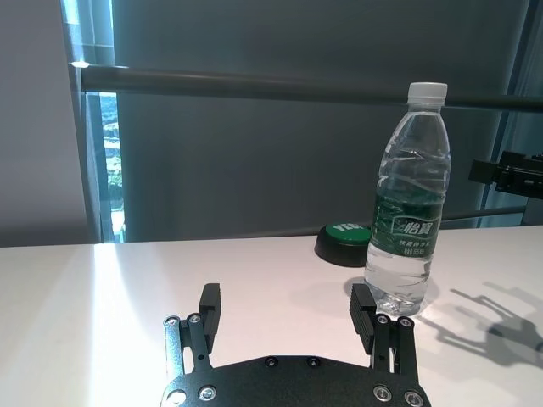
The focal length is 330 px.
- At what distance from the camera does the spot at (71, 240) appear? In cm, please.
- 49.8 cm.
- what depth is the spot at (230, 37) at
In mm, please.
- 843 mm.
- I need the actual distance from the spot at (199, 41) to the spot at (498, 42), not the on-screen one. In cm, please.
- 99.6 cm.
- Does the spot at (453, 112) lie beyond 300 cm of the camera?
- No.
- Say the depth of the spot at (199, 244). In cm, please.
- 47.0 cm.
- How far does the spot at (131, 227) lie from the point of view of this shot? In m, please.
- 0.914 m.
